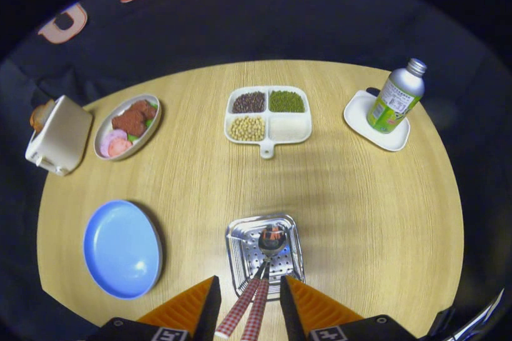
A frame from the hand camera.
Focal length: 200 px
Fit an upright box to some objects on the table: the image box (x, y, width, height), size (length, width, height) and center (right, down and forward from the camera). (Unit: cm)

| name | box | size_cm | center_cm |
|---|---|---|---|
| blue plate | [84, 200, 78, 99] | [21.7, 20.0, 2.0] | [-25.9, 15.8, 29.1] |
| white divided dish | [224, 86, 88, 73] | [17.3, 15.4, 2.0] | [2.0, -10.8, 36.5] |

